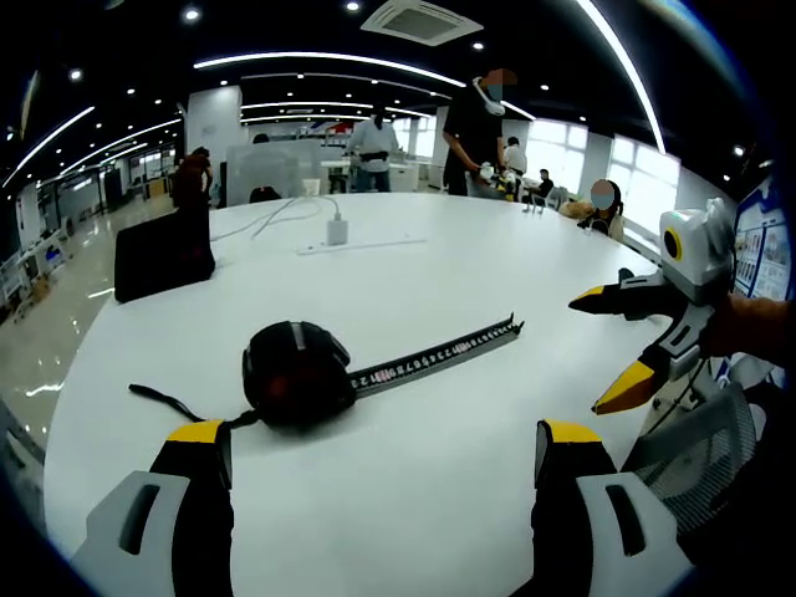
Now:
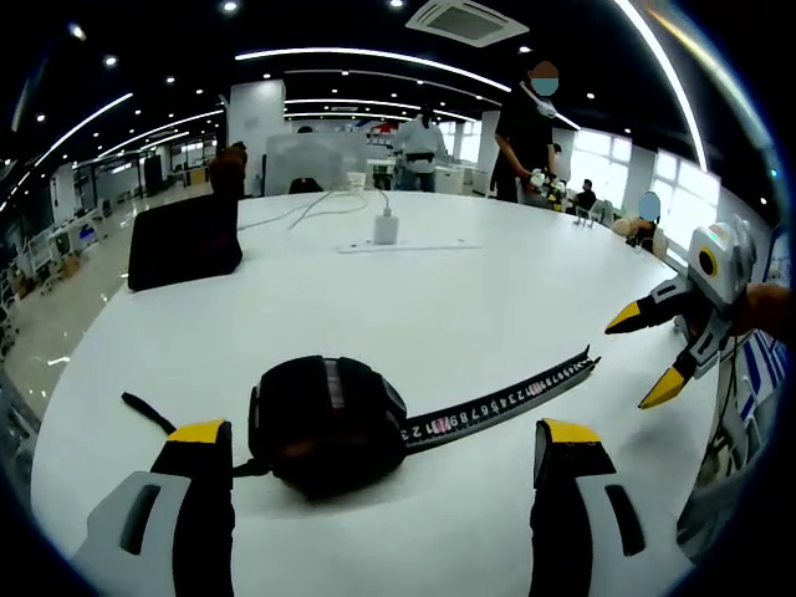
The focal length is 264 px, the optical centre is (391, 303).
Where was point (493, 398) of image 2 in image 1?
[423, 355]
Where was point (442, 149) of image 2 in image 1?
[395, 147]
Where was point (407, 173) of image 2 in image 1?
[362, 173]
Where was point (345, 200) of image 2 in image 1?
[302, 207]
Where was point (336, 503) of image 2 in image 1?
[309, 438]
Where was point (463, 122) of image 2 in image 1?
[418, 118]
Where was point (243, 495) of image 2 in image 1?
[240, 442]
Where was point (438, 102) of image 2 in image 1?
[392, 100]
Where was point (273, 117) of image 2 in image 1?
[229, 123]
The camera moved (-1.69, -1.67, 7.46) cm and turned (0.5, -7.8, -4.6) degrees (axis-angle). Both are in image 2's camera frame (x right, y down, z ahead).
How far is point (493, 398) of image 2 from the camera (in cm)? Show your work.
Same point in image 1: (423, 355)
Lens distortion: too large to triangulate
Estimated depth ~ 20.1 cm
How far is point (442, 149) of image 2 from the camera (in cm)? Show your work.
Same point in image 1: (395, 147)
Lens distortion: too large to triangulate
Estimated depth ~ 278.2 cm
